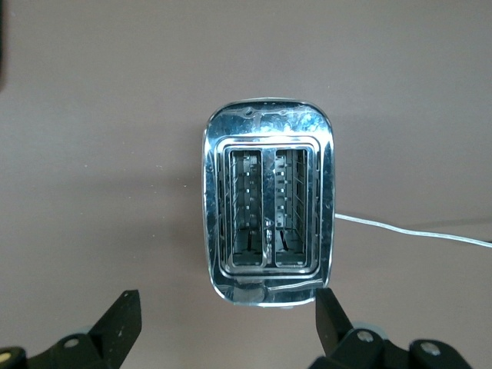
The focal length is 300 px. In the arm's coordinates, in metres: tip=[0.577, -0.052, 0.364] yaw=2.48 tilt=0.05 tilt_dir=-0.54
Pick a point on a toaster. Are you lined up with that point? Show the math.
Toaster: pixel (270, 207)
Spot straight below the gripper: (247, 202)
Gap right in the picture ≈ 0.030 m
Gap up in the picture ≈ 0.012 m
Picture right, in the arm's axes = (cos(yaw), sin(yaw)) = (cos(2.48), sin(2.48)) = (-0.789, 0.614)
Picture up, in the arm's axes = (-sin(yaw), cos(yaw)) = (-0.614, -0.789)
Move = gap right × picture right + gap up × picture up = 0.030 × (-0.789, 0.614) + 0.012 × (-0.614, -0.789) = (-0.031, 0.009) m
Target = tip + move = (0.577, -0.052) + (-0.031, 0.009) = (0.546, -0.043) m
Length of the move = √((-0.031)² + 0.009²) = 0.032 m
Lined up (within 0.02 m)? 0.032 ≥ 0.02, so no
